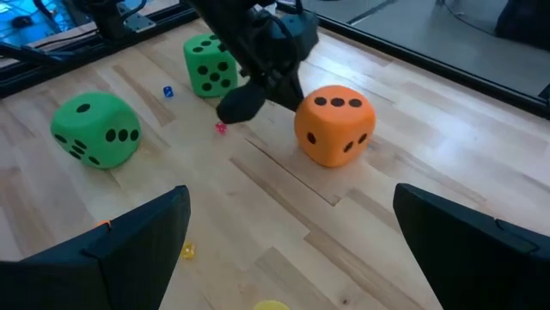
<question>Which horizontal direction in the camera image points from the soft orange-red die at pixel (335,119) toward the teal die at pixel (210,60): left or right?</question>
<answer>left</answer>
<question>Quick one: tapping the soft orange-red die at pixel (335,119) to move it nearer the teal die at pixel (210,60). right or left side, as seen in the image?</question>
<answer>right</answer>
